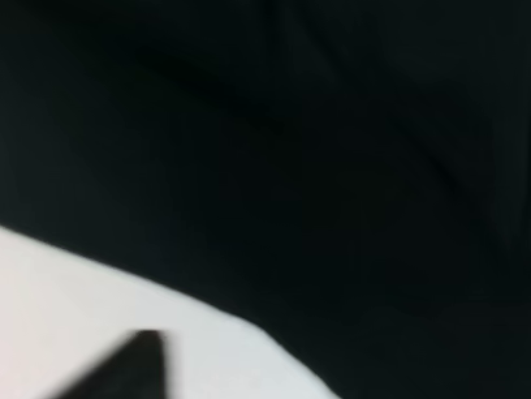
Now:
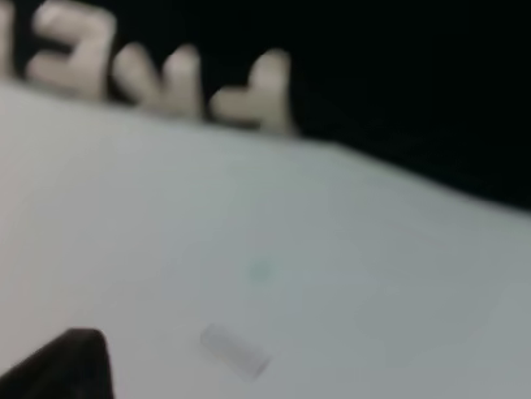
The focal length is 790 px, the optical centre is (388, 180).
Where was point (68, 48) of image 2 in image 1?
out of view
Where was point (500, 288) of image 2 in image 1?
out of view
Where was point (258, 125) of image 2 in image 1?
out of view
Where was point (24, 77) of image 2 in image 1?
out of view
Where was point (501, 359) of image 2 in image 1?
out of view
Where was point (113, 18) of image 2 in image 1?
out of view
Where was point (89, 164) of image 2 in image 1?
out of view
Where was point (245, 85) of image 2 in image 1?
out of view
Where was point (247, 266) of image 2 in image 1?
out of view
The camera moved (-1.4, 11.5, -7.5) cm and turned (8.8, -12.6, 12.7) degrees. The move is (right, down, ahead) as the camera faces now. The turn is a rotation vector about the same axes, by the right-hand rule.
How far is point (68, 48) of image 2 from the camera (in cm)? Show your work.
Match in image 1: out of view, so can't triangulate
Estimated depth ≈ 32.5 cm
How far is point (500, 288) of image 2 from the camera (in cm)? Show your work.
Match in image 1: out of view, so can't triangulate
Estimated depth ≈ 33.6 cm
